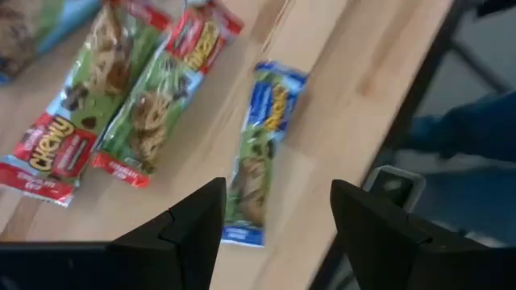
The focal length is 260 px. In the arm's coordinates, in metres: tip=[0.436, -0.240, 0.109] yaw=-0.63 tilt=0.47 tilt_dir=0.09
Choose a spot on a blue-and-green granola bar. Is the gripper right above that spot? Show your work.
Blue-and-green granola bar: pixel (258, 153)
Where the gripper would land: (234, 169)
Gap right in the image ≈ 0.016 m
Gap up in the image ≈ 0.012 m
Image right, in the arm's axes = (cos(yaw), sin(yaw)) = (cos(-0.63), sin(-0.63)) = (0.808, -0.589)
Image up, in the arm's axes = (-sin(yaw), cos(yaw)) = (0.589, 0.808)
Move = gap right × image right + gap up × image up = 0.016 × (0.808, -0.589) + 0.012 × (0.589, 0.808) = (0.020, 0.000) m
New position = tip + move = (0.436, -0.240) + (0.020, 0.000) = (0.456, -0.240) m
Length of the move = √(0.020² + 0.000²) = 0.02000 m
Lined up (within 0.02 m)? 0.02000 ≥ 0.02, so no
